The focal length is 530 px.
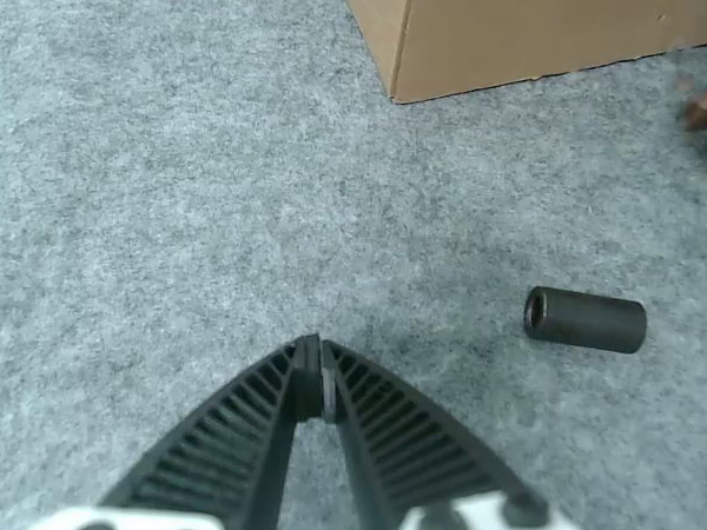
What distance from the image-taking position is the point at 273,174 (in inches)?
8.06

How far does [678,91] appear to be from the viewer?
0.785 ft

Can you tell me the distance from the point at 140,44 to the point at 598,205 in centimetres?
20.2

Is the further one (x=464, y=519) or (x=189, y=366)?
(x=189, y=366)

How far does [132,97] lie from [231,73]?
0.041 m

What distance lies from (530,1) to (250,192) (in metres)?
0.125

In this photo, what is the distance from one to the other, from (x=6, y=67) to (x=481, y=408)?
229 millimetres

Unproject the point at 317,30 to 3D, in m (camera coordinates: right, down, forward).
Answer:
(-0.016, -0.107, 0.242)

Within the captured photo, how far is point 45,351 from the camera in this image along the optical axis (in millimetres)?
169

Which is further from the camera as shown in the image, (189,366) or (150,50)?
(150,50)

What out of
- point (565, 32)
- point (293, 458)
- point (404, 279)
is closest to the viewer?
point (293, 458)

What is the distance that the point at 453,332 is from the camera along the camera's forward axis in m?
0.181

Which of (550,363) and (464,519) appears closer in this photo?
(464,519)

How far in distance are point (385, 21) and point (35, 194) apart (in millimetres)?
145

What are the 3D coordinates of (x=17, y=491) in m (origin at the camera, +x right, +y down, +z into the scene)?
(-0.096, 0.064, 0.151)

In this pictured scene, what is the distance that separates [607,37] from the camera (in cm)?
22.9

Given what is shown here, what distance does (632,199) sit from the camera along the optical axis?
0.691 ft

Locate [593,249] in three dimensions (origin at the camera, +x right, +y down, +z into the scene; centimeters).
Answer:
(9.0, -0.6, 19.9)

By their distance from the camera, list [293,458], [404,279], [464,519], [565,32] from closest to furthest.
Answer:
[464,519] → [293,458] → [404,279] → [565,32]

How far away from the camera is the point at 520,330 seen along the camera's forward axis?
0.601 feet

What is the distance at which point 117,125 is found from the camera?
0.688 feet

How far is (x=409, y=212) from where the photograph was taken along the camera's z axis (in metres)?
0.201

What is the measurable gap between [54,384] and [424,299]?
12.1 cm
